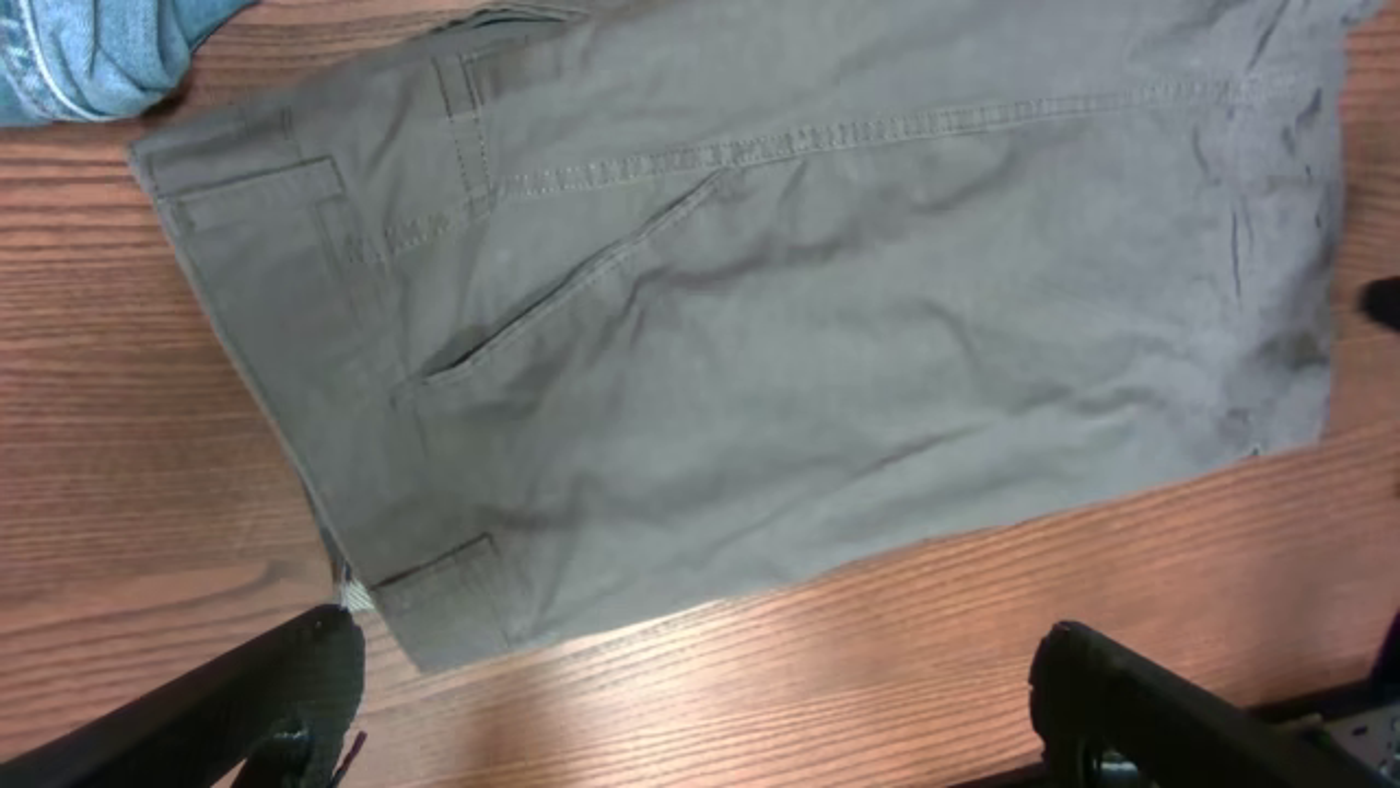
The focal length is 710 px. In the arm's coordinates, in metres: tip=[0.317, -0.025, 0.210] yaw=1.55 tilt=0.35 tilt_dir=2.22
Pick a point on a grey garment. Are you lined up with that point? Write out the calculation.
Grey garment: at (722, 294)
Where the gripper would land: (556, 352)
Gap right in the image ~ 0.074 m
Gap up in the image ~ 0.024 m
Image right, in the arm's axes = (cos(yaw), sin(yaw)) = (cos(1.55), sin(1.55)) = (0.021, 1.000)
Image up, in the arm's axes = (-sin(yaw), cos(yaw)) = (-1.000, 0.021)
Move = gap right * image right + gap up * image up = 0.074 * (0.021, 1.000) + 0.024 * (-1.000, 0.021) = (-0.022, 0.075) m
Goal = tip + move = (0.317, -0.025) + (-0.022, 0.075) = (0.295, 0.050) m
Length of the move = sqrt((-0.022)**2 + 0.075**2) = 0.078 m
Lined up (within 0.02 m)? 0.078 >= 0.02, so no
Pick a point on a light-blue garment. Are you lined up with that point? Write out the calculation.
Light-blue garment: at (95, 53)
Where the gripper would land: (556, 352)
Gap right in the image ~ -0.131 m
Gap up in the image ~ 0.100 m
Image right, in the arm's axes = (cos(yaw), sin(yaw)) = (cos(1.55), sin(1.55)) = (0.021, 1.000)
Image up, in the arm's axes = (-sin(yaw), cos(yaw)) = (-1.000, 0.021)
Move = gap right * image right + gap up * image up = -0.131 * (0.021, 1.000) + 0.100 * (-1.000, 0.021) = (-0.103, -0.129) m
Goal = tip + move = (0.317, -0.025) + (-0.103, -0.129) = (0.214, -0.154) m
Length of the move = sqrt((-0.103)**2 + (-0.129)**2) = 0.165 m
Lined up (within 0.02 m)? 0.165 >= 0.02, so no
